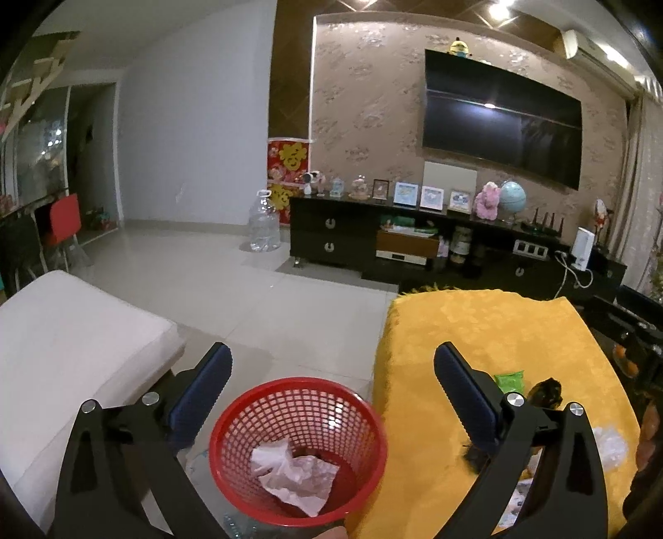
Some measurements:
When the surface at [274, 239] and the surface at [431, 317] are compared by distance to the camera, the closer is the surface at [431, 317].
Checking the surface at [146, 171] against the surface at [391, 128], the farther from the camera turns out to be the surface at [146, 171].
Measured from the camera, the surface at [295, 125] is 1.58 metres away.
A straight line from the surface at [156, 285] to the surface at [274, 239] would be 0.91 metres long.
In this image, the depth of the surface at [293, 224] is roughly 1.44 metres.
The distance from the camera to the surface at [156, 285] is 1.32 metres.
